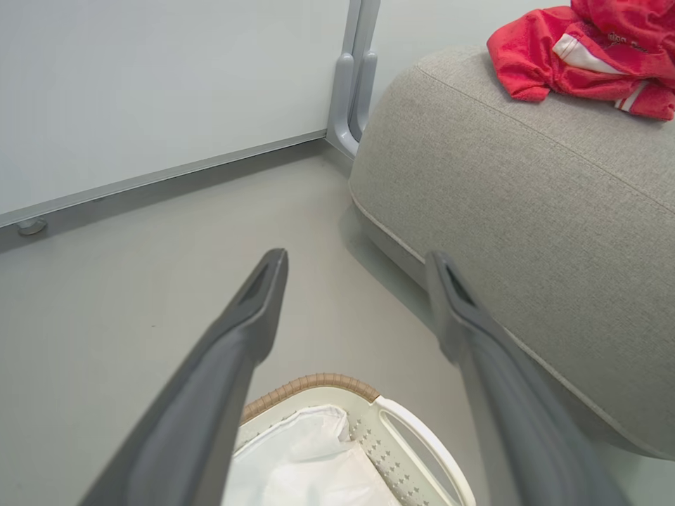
range delta the surface at [429, 137] minus the surface at [335, 435] (inches): 2.7
the surface at [346, 489] distance from viewpoint (inches): 13.4
the surface at [519, 410] or the surface at [481, 154] farther away: surface at [481, 154]
range the surface at [402, 172] to the surface at [481, 154] (inches): 4.2
the surface at [402, 172] depth estimate (inches): 17.3
camera depth of the surface at [609, 169] (inches): 12.0
